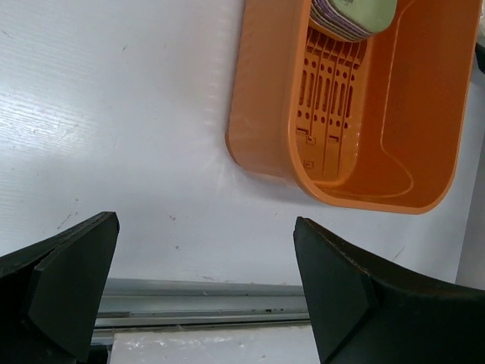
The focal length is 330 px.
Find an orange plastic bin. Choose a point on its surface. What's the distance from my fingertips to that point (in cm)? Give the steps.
Where the fingertips would meet: at (203, 221), depth ≈ 14.9 cm
Orange plastic bin: at (355, 122), depth ≈ 53.1 cm
Forward = object depth − fingertip depth = 53.1 − 14.9 = 38.2 cm
Right of the fingertips ≈ 23.1 cm
Down from the fingertips ≈ -11.6 cm
Total distance = √(forward² + right² + down²) = √(38.2² + 23.1² + (-11.6)²) = 46.1 cm
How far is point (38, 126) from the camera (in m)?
0.349
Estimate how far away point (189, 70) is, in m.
0.417
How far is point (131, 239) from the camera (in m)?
0.406
